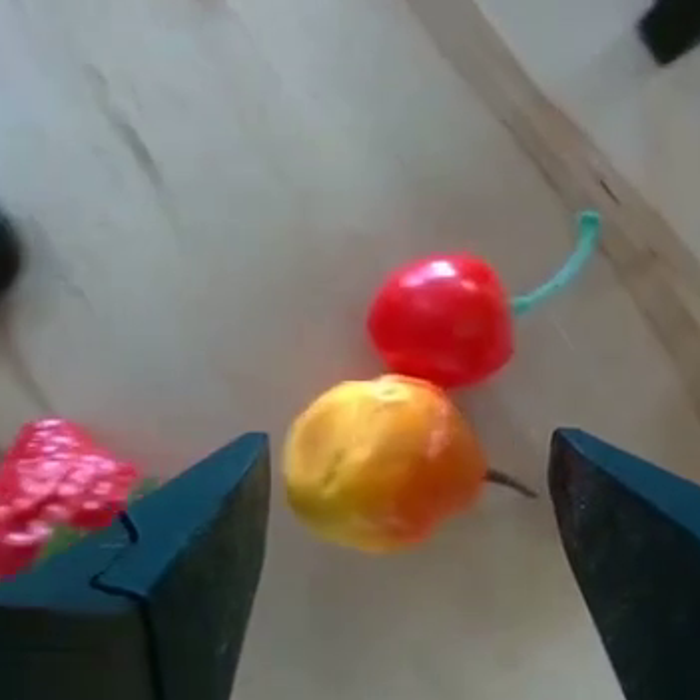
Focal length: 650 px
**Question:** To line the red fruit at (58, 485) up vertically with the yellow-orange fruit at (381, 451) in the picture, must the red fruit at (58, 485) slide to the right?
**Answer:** Yes.

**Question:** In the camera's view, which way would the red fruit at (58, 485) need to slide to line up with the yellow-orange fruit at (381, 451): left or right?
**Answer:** Right.

